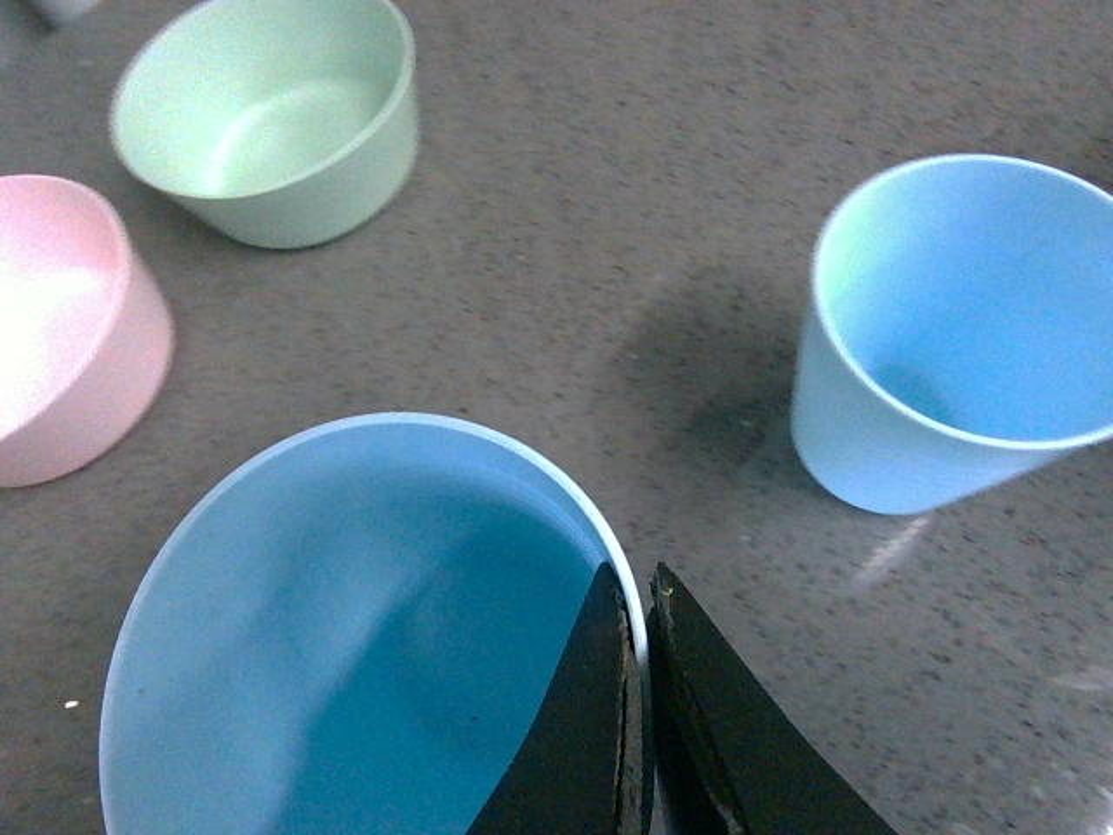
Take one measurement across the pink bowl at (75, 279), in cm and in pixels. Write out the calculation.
Actual span ≈ 9.8 cm
Edge pixels: (86, 188), (86, 463)
Span in the image = 463 - 188 = 275 px
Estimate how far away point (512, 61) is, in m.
0.31
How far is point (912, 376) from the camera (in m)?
0.22
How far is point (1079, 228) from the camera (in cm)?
15.5
